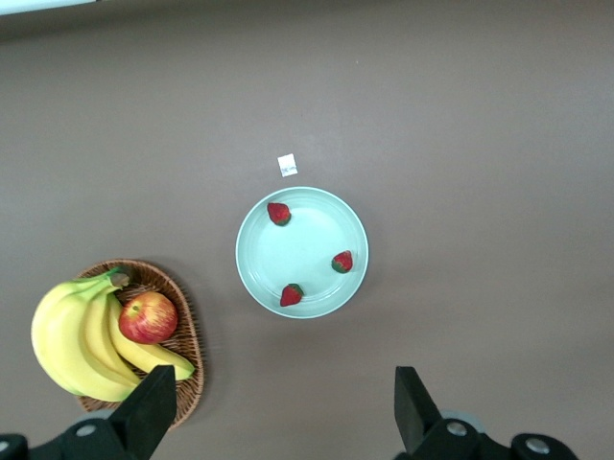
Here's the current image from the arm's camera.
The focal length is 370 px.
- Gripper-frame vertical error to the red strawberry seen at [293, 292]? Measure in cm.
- Down 5.9 centimeters.
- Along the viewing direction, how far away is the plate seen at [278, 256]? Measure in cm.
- 57.2 centimeters.
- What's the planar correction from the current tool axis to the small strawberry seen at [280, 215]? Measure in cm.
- Left 3.3 centimeters / up 5.6 centimeters.
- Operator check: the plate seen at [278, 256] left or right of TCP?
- Left.
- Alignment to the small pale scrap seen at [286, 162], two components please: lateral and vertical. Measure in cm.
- Left 2.6 centimeters / up 13.6 centimeters.
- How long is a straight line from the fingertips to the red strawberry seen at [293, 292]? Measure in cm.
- 38.9 centimeters.
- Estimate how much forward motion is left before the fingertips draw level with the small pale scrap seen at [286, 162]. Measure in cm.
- 41.5 centimeters.
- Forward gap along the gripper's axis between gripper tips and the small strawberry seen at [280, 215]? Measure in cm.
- 38.6 centimeters.
